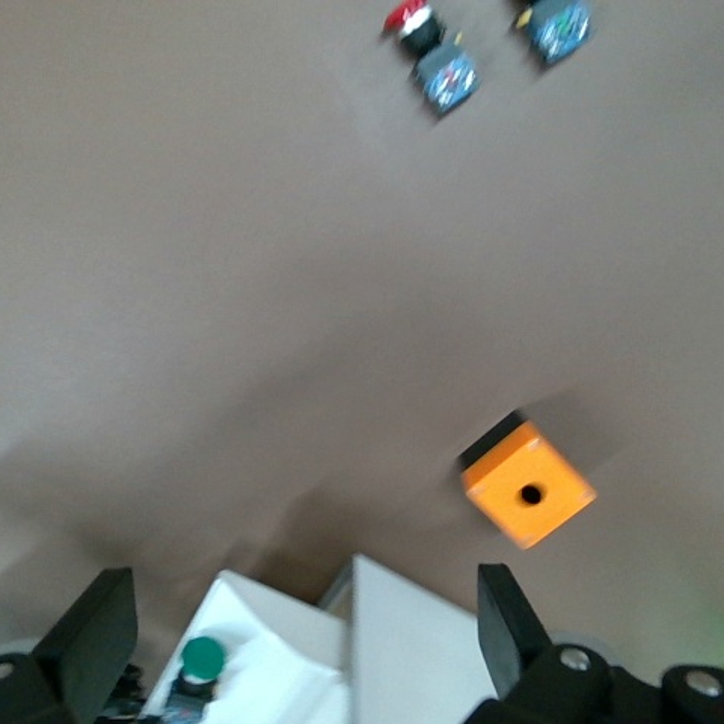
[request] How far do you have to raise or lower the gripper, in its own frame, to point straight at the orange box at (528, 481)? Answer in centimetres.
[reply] 7.2 centimetres down
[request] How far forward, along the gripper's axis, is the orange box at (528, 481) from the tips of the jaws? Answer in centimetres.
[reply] 30.5 centimetres
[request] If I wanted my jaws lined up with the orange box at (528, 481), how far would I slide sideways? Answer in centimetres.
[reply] 16.4 centimetres to the right
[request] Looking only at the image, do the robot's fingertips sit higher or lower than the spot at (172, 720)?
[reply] higher
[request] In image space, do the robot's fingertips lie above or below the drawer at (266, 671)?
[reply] above
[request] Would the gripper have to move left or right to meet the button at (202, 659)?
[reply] left
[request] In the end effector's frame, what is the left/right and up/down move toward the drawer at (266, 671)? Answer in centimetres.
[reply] 5.6 centimetres to the left, 25.2 centimetres down
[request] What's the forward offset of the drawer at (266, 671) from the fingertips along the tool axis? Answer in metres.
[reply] 0.324 metres
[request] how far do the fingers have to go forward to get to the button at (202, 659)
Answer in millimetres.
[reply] 310 millimetres
